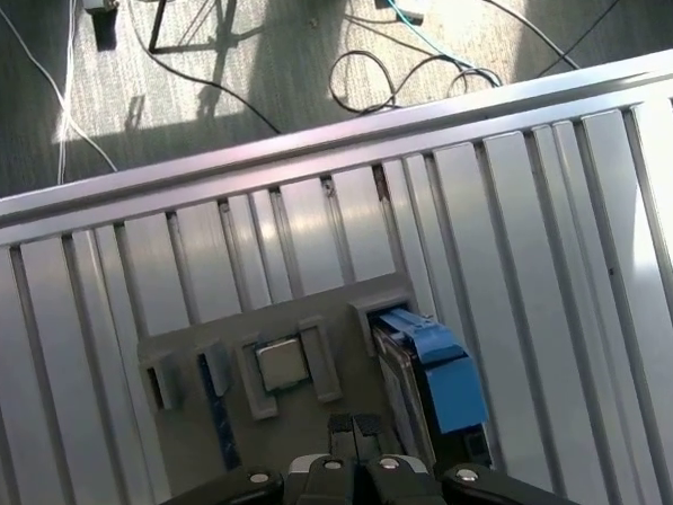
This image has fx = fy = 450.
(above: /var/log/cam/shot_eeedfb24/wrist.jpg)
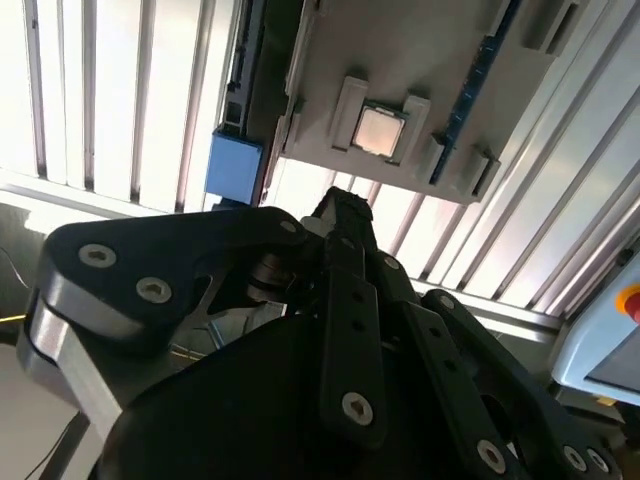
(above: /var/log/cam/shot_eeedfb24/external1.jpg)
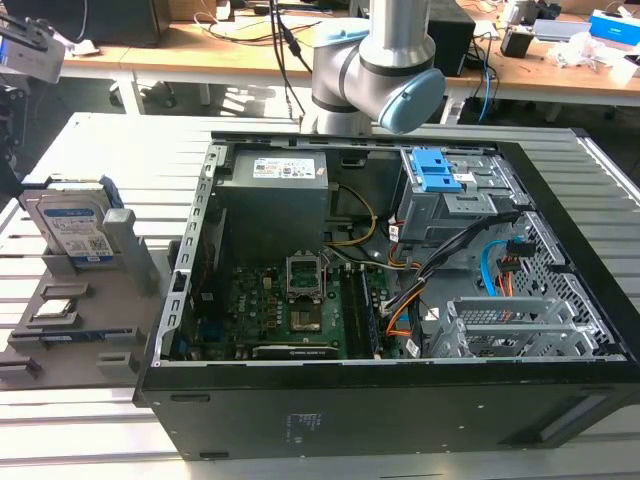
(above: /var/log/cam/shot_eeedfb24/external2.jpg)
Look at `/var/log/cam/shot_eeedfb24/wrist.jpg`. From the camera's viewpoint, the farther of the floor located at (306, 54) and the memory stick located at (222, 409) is the floor.
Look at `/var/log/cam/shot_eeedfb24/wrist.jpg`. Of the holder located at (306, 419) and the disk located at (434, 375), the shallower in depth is the disk.
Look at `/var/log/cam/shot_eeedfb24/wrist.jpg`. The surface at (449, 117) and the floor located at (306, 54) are 97.6 cm apart.
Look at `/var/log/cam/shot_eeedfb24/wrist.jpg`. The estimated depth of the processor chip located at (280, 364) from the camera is 31.3 cm.
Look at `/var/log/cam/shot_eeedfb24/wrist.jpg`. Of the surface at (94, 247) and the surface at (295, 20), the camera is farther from the surface at (295, 20).
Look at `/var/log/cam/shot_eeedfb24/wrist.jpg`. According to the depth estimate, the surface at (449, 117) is 34.6 cm from the camera.
